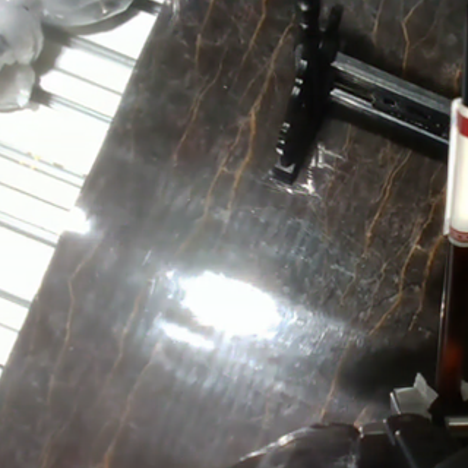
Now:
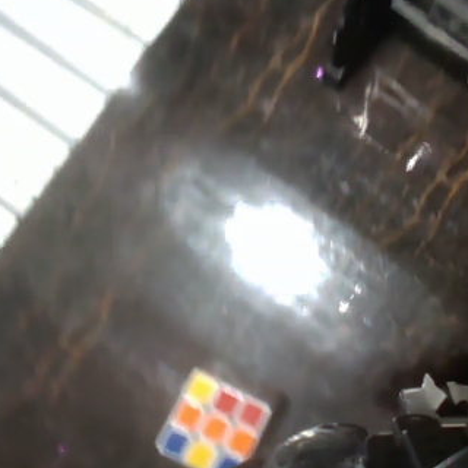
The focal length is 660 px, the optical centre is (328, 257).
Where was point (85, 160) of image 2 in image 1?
[46, 316]
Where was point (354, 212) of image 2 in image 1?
[339, 304]
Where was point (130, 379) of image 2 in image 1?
out of view
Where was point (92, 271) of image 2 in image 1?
[81, 430]
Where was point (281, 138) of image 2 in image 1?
[245, 245]
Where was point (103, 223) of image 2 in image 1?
[80, 377]
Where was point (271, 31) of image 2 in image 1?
[209, 140]
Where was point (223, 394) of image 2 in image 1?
out of view
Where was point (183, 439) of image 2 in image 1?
out of view
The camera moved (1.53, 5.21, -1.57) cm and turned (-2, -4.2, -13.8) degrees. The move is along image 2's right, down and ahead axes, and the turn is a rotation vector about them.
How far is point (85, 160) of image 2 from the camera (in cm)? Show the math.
In image 1: (46, 316)
Lens distortion: small
Without the rotation = (46, 316) rotated by (2, 4.2, 13.8) degrees = (98, 231)
Shift in y = 231 - 160 = 71 px
Pixels from centre = 231 - 257 = -26 px
Depth = (focal length * move down - pixels from centre * move ahead) / shift = (660 * 5.21 - (-26) * (-1.57)) / 71 = (3438.6 - 40.82) / 71 = 3397.78 / 71 = 47.9 cm
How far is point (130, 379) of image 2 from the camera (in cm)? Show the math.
In image 1: out of view, so can't triangulate
Estimated depth: about 47.6 cm
